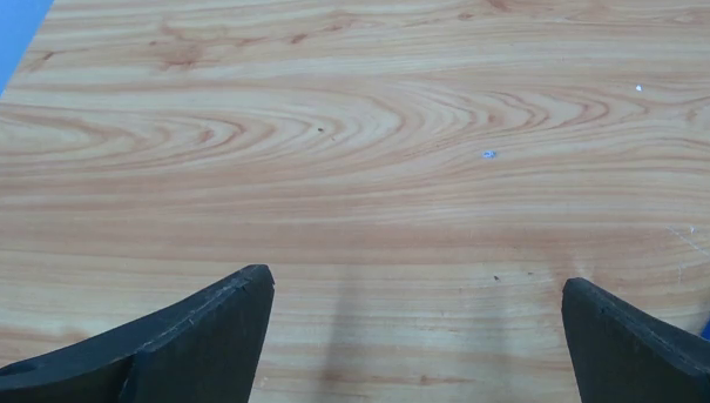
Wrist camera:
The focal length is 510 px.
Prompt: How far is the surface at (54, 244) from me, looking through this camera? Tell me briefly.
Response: Somewhere near 0.265 m.

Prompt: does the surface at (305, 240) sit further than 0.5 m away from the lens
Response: No.

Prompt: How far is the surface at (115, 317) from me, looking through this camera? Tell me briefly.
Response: Around 0.237 m.

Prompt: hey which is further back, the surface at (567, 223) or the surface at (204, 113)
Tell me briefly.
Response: Farther: the surface at (204, 113)

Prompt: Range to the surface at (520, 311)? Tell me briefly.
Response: It's 0.197 m away.

